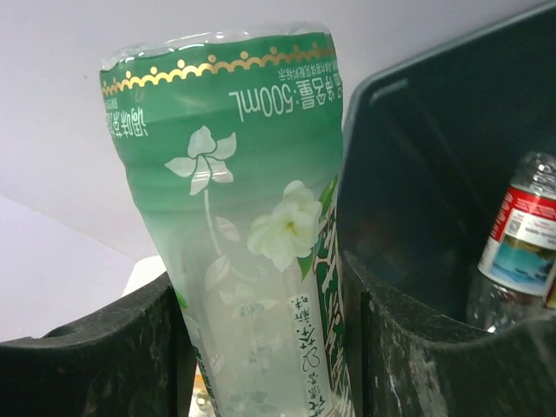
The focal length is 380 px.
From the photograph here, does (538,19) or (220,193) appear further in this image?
(538,19)

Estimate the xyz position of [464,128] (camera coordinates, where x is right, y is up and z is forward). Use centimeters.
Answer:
(17.9, 7.7, 35.6)

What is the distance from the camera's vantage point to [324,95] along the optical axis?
8.4cm

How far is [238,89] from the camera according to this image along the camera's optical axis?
7.3cm

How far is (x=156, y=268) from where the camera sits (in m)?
0.601

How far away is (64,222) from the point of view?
90.5cm

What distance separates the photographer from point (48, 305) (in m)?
0.860

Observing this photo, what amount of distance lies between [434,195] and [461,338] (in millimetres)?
377

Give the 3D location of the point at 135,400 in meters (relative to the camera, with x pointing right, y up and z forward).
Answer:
(-0.029, -0.039, 0.076)

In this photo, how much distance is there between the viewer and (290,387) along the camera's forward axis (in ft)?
0.322

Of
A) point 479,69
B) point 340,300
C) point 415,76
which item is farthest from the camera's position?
point 415,76

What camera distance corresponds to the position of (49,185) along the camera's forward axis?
73.9cm

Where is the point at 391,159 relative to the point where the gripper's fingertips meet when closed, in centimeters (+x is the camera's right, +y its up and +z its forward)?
(11.0, 6.6, 20.4)

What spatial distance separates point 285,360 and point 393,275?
25.1cm

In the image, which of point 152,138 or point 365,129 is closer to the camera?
point 152,138

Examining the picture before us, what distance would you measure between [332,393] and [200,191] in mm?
67

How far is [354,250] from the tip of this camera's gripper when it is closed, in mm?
156

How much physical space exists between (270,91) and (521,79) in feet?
1.025

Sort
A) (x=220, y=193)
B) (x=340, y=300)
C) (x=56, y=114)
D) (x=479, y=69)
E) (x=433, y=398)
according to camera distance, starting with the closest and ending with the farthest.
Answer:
(x=433, y=398) < (x=220, y=193) < (x=340, y=300) < (x=479, y=69) < (x=56, y=114)

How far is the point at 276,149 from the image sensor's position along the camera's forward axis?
8.0 cm

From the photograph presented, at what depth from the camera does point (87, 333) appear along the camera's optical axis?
7.2 cm

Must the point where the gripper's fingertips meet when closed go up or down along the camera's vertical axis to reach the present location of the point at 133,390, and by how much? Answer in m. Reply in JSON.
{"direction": "down", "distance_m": 0.017}

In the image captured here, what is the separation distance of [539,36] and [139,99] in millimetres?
312

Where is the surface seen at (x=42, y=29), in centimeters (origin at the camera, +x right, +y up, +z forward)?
(-25.0, 19.0, 40.2)

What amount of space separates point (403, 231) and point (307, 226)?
28.4 centimetres

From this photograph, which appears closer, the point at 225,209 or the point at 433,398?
the point at 433,398

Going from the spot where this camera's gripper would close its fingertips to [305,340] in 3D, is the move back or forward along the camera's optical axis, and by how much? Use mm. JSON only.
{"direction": "back", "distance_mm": 54}
